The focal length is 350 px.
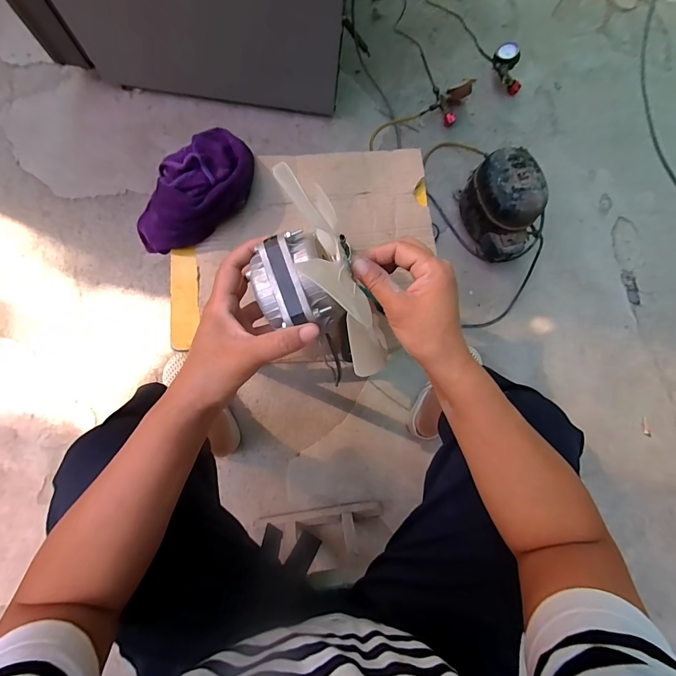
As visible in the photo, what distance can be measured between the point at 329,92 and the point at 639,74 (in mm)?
886

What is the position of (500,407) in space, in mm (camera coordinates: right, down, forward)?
(140, 60, 303)

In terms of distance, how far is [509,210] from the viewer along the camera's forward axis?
766 millimetres

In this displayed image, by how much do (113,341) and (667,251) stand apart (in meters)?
1.434

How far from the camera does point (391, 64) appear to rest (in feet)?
3.302

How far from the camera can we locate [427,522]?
0.443m

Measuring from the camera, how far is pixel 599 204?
0.962m

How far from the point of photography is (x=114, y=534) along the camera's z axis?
27.9 cm

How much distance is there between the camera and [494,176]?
2.522ft

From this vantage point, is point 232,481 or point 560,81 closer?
point 232,481

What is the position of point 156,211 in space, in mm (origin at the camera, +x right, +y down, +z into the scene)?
(-206, -144, 398)

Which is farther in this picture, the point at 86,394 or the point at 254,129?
the point at 254,129

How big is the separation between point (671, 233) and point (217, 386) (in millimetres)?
1205

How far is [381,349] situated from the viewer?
329mm

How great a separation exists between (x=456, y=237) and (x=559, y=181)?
0.345m

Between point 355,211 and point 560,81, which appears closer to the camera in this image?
point 355,211

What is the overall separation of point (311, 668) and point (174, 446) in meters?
0.191

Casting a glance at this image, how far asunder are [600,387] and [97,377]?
1.238 metres

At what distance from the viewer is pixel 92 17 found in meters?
0.754

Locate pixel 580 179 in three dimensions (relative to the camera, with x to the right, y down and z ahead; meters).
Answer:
(0.671, -0.438, 0.970)

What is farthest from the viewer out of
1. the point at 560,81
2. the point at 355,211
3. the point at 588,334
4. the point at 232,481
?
the point at 560,81

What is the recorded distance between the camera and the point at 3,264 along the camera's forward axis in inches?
33.32

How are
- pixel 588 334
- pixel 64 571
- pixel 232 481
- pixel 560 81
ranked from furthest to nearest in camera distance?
pixel 560 81 > pixel 588 334 > pixel 232 481 > pixel 64 571
